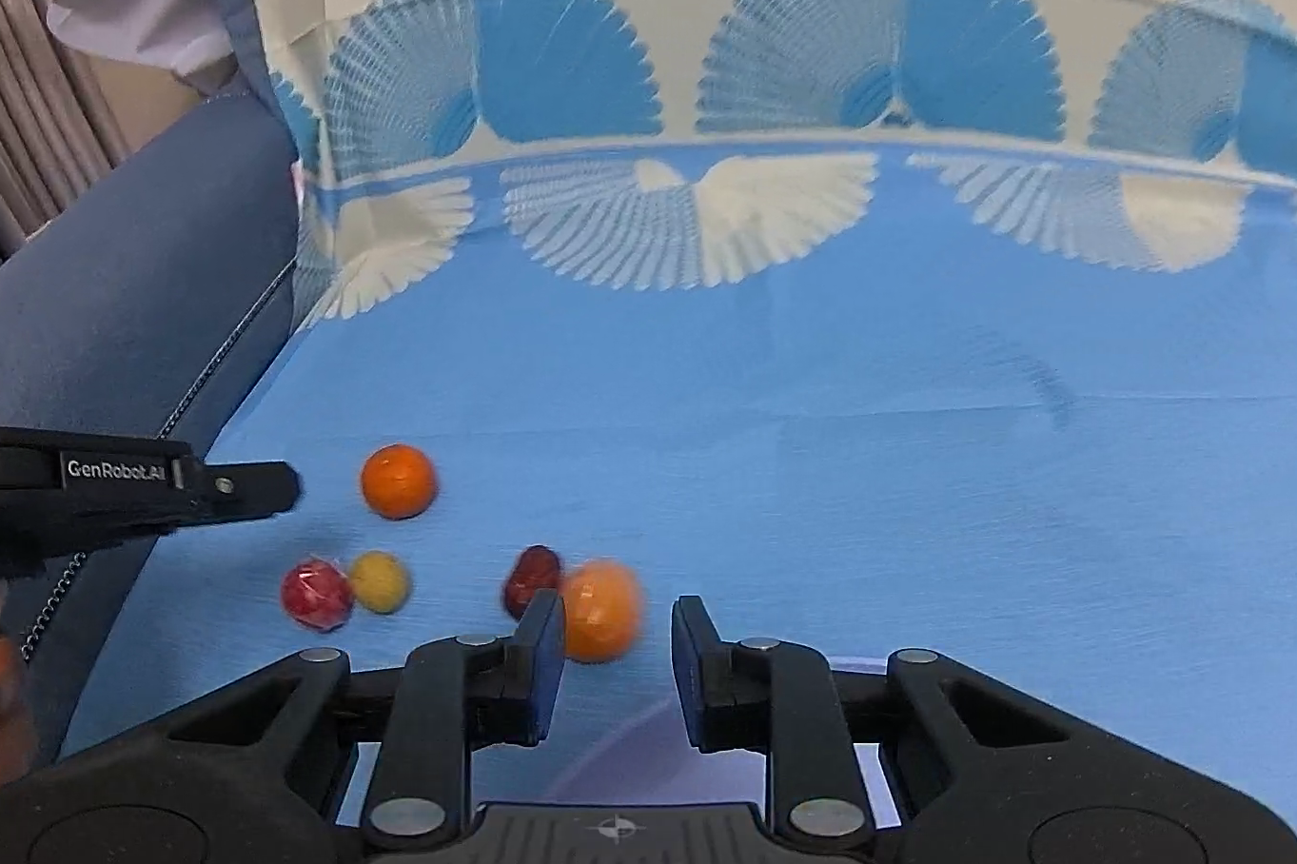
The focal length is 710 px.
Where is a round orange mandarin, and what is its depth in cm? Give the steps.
Location: (398, 480)
Edges: (381, 448), (415, 516)
Size in pixels = sqrt((415 - 381)^2 + (516 - 448)^2) = 76 px
Actual size: about 3.7 cm
Depth = focal length * actual size / size in pixels = 710 * 3.7 / 76 = 34.6 cm
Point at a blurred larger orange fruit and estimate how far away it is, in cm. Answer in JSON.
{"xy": [599, 611], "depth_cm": 25.4}
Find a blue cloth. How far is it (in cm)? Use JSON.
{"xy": [815, 415], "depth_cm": 32.4}
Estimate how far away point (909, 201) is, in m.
0.418
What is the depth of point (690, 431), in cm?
33.6
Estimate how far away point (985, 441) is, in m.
0.290
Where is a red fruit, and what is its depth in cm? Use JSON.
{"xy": [316, 593], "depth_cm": 28.4}
